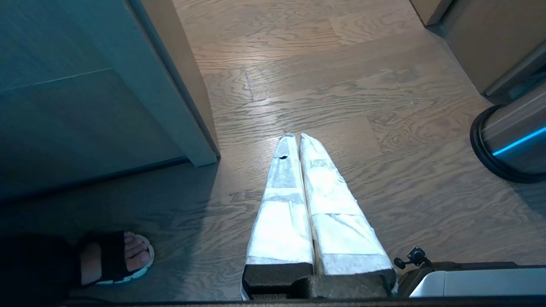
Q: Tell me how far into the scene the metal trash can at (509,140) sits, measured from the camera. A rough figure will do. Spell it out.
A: sixty-seven centimetres
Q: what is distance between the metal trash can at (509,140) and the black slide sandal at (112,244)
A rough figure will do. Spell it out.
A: ninety-nine centimetres
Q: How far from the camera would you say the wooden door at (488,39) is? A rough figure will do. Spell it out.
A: seventy-six centimetres
